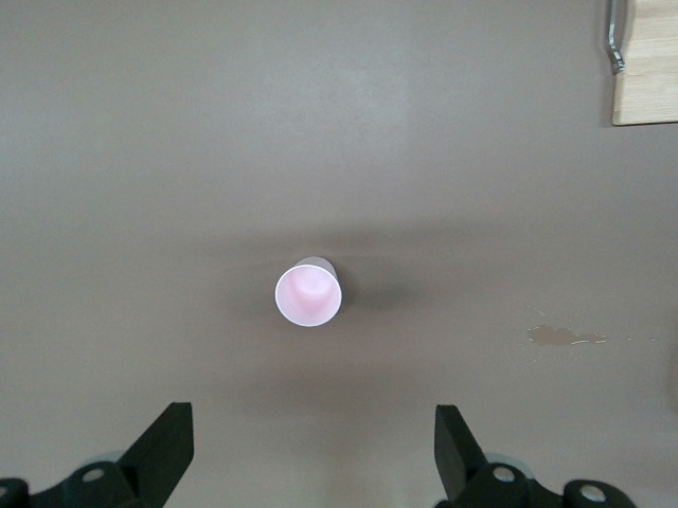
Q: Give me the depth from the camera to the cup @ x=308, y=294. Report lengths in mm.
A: 535 millimeters.
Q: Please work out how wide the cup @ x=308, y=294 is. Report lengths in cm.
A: 9 centimeters.
